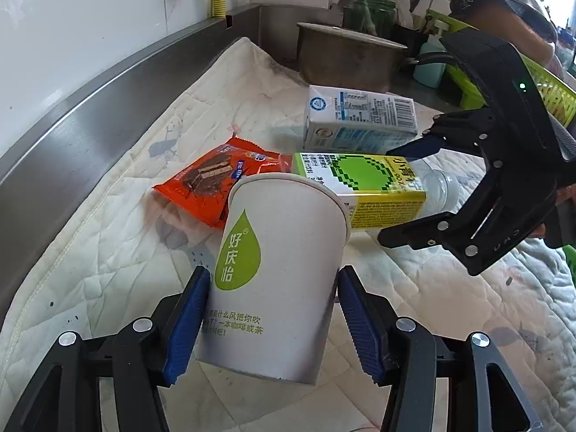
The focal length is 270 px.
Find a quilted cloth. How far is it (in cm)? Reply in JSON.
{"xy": [129, 248], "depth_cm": 18.2}
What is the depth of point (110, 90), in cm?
15.2
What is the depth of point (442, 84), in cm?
49.7
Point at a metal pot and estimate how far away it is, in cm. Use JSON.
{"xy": [334, 55], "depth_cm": 34.0}
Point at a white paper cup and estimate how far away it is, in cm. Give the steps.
Location: (288, 228)
Opposite edges: (216, 262), (334, 287)
Apparent size = √((334 - 216)² + (287 - 262)²) = 121 px
Actual size ≈ 5.1 cm
Distance = focal length × actual size / apparent size = 270 × 5.1 / 121 = 11.4 cm
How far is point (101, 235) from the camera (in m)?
0.159
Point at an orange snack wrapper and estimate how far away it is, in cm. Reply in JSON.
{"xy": [202, 186], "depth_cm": 20.7}
